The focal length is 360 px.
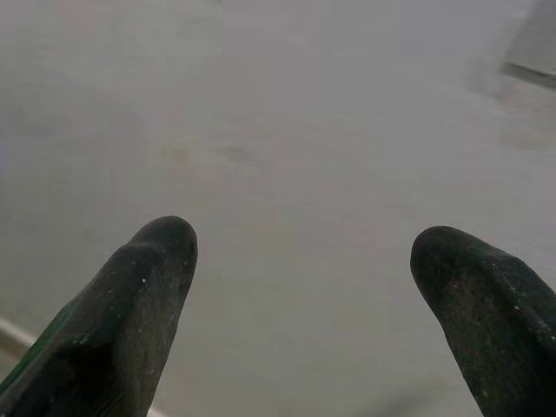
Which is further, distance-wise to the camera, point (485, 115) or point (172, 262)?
point (485, 115)

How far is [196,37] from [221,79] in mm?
45

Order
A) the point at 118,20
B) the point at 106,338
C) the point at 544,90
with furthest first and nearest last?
the point at 118,20, the point at 544,90, the point at 106,338

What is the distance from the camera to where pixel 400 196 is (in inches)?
13.54

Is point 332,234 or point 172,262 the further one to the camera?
point 332,234

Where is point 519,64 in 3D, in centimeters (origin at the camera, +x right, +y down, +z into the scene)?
(18.3, -11.0, 26.9)

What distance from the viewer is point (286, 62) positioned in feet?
1.08

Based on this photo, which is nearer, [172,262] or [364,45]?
[172,262]

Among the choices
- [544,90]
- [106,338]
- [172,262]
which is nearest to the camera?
[106,338]

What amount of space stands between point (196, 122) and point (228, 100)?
0.05m

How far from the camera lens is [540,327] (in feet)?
0.20

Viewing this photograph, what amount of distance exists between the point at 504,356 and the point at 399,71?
28.1 centimetres

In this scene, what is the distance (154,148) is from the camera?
1.396 ft

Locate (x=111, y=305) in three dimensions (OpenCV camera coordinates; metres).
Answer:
(-0.029, 0.017, 0.061)

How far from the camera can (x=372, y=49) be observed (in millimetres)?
300

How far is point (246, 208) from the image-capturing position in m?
0.41

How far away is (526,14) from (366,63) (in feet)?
0.38

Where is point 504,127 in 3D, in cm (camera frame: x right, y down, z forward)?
(18.4, -6.7, 29.0)

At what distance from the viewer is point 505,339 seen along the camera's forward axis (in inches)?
2.58

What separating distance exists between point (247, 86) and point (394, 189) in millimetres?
178

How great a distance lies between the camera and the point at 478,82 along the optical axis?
0.928ft

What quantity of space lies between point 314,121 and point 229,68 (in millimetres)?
99

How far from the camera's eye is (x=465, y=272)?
80 millimetres
